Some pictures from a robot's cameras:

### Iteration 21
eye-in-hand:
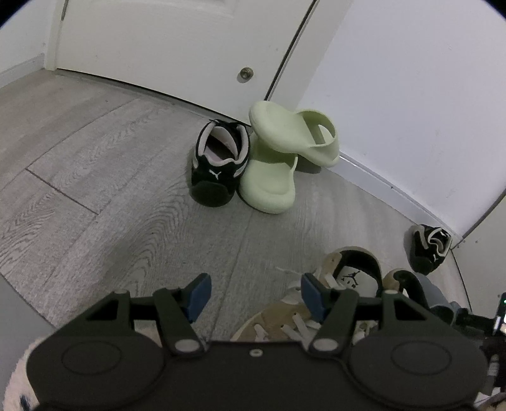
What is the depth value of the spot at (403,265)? 19.4 inches
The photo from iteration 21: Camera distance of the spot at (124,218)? 11.7 inches
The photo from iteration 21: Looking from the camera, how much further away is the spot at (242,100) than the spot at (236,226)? 7.9 inches

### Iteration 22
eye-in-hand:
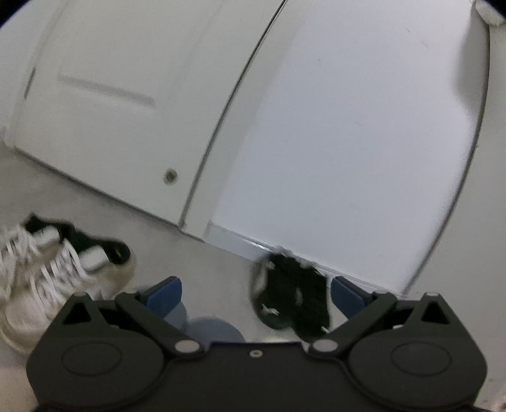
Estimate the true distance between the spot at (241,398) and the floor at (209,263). 21.6 inches
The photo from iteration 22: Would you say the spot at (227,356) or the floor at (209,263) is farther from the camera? The floor at (209,263)
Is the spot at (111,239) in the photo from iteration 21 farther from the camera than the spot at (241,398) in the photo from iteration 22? Yep
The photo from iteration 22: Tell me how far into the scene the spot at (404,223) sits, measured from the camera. 26.4 inches
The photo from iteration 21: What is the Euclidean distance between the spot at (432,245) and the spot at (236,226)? 19.1 inches
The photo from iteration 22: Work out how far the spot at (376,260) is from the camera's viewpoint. 27.9 inches
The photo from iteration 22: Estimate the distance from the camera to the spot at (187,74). 20.2 inches
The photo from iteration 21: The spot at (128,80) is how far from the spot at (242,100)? 15.2 inches
